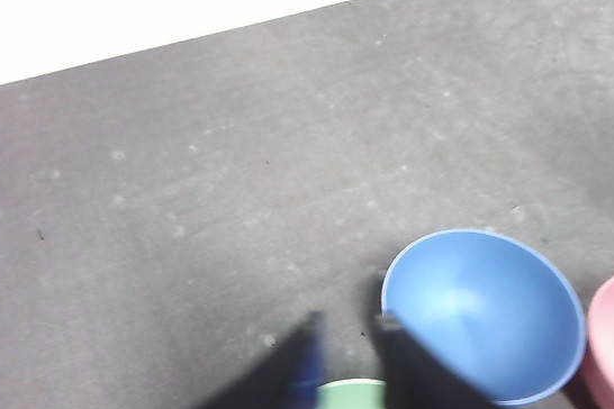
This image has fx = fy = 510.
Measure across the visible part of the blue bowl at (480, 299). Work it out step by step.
True span ≈ 15.5 cm
Edge pixels: (414, 242), (570, 376)
Span in pixels = √((570 − 414)² + (376 − 242)²) = 206 px
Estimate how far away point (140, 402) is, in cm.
40.2
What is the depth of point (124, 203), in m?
0.541
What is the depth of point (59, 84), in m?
0.678
